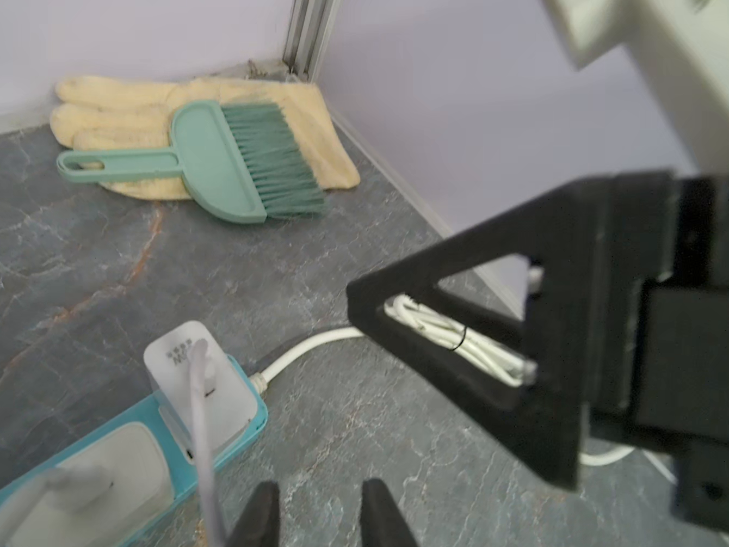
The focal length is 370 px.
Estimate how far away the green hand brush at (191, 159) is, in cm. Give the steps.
Physical span: about 19.9 cm
Opposite edges: (59, 155), (308, 164)
Span in the image = sqrt((308 - 59)^2 + (164 - 155)^2) = 249 px
Depth = focal length * physical span / span in the image = 370 * 19.9 / 249 = 29.6 cm
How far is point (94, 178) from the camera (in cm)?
26.0
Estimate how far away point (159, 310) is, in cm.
24.8
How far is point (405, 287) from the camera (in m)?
0.111
